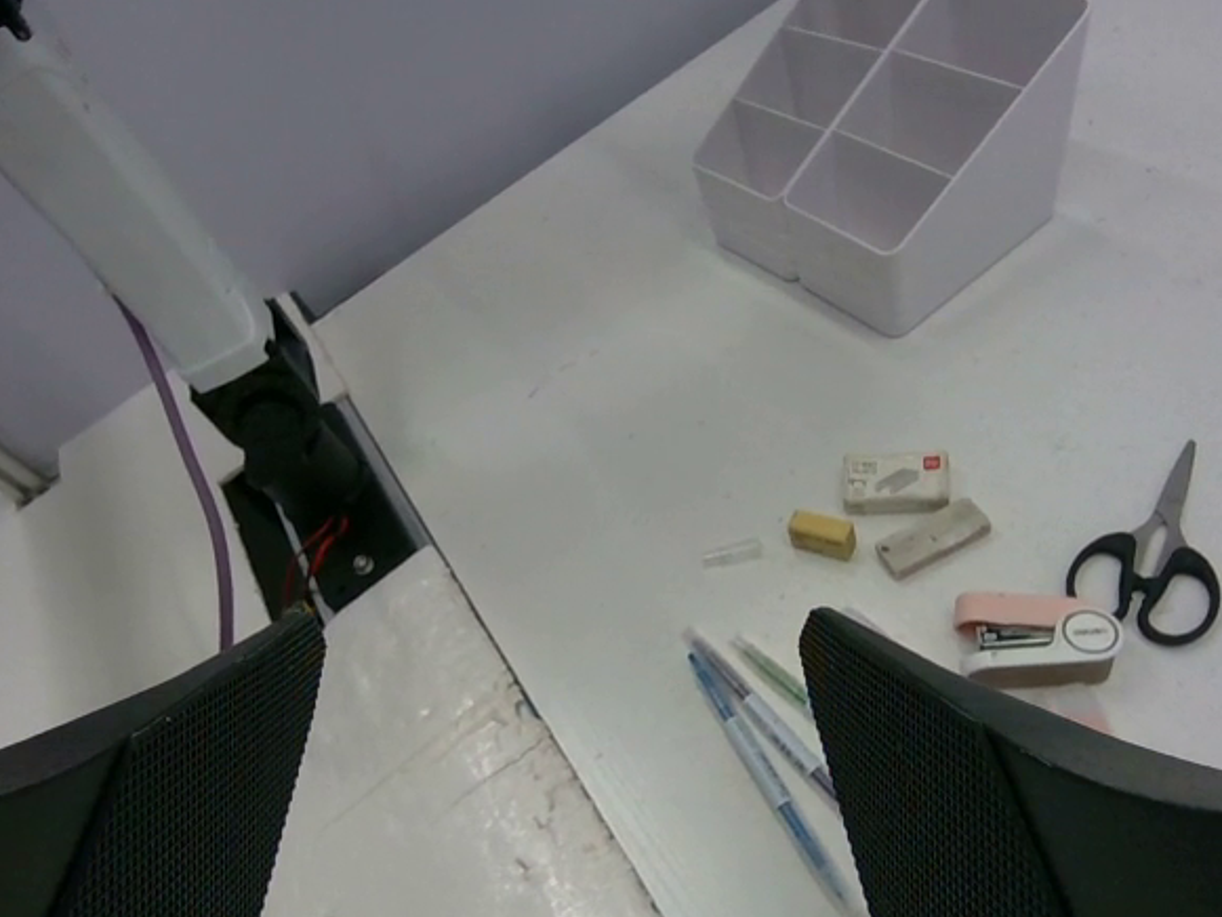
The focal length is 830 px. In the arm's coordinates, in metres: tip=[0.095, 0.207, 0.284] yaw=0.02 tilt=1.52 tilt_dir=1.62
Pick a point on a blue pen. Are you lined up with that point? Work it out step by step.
Blue pen: pixel (777, 798)
Where the gripper would land if it went straight down: (799, 907)
Error right in the image ≈ -0.002 m
Error up in the image ≈ 0.046 m
Image right, in the arm's axes = (cos(yaw), sin(yaw)) = (cos(0.02), sin(0.02)) = (1.000, 0.020)
Image up, in the arm's axes = (-sin(yaw), cos(yaw)) = (-0.020, 1.000)
Move = error right * image right + error up * image up = -0.002 * (1.000, 0.020) + 0.046 * (-0.020, 1.000) = (-0.003, 0.046) m
Goal = tip + move = (0.095, 0.207) + (-0.003, 0.046) = (0.092, 0.253) m
Distance to move = sqrt((-0.003)^2 + 0.046^2) = 0.046 m
Lined up (within 0.02 m)? 0.046 >= 0.02, so no
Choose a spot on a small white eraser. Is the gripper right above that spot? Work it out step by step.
Small white eraser: pixel (894, 482)
Where the gripper would land if it went straight down: (799, 907)
Error right in the image ≈ 0.084 m
Error up in the image ≈ 0.201 m
Image right, in the arm's axes = (cos(yaw), sin(yaw)) = (cos(0.02), sin(0.02)) = (1.000, 0.020)
Image up, in the arm's axes = (-sin(yaw), cos(yaw)) = (-0.020, 1.000)
Move = error right * image right + error up * image up = 0.084 * (1.000, 0.020) + 0.201 * (-0.020, 1.000) = (0.080, 0.203) m
Goal = tip + move = (0.095, 0.207) + (0.080, 0.203) = (0.175, 0.410) m
Distance to move = sqrt(0.080^2 + 0.203^2) = 0.218 m
Lined up (within 0.02 m)? 0.218 >= 0.02, so no
